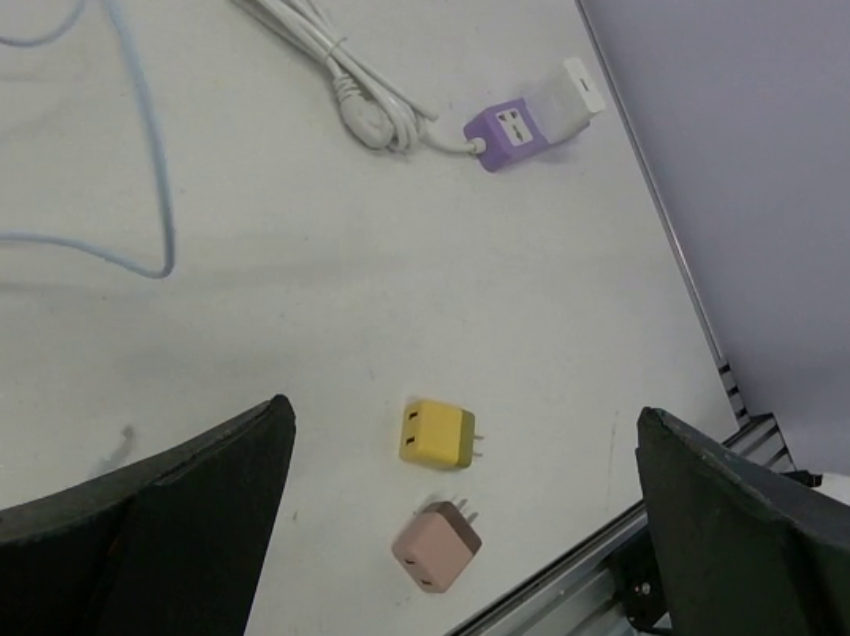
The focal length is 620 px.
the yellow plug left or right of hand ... Left
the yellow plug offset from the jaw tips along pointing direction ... 14 centimeters
